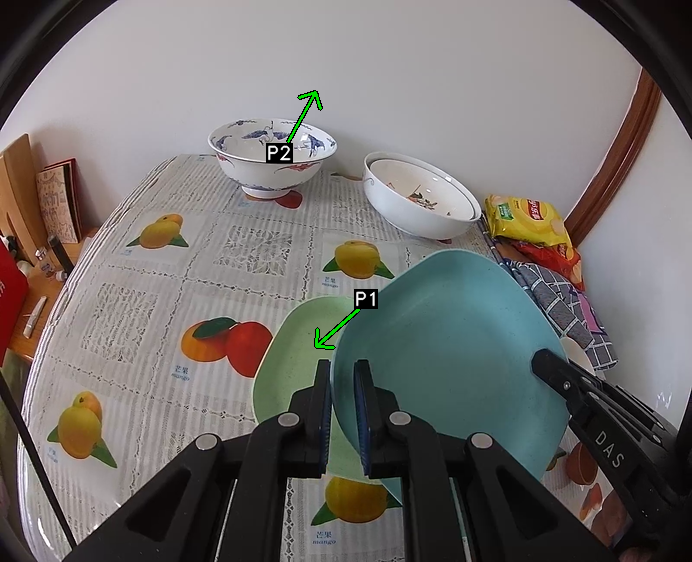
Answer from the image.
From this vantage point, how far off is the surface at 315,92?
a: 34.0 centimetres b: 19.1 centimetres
a: 34.0 centimetres
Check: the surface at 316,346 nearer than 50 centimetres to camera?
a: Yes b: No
a: Yes
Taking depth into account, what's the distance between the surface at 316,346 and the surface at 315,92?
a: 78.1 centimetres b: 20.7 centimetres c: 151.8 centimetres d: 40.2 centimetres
d: 40.2 centimetres
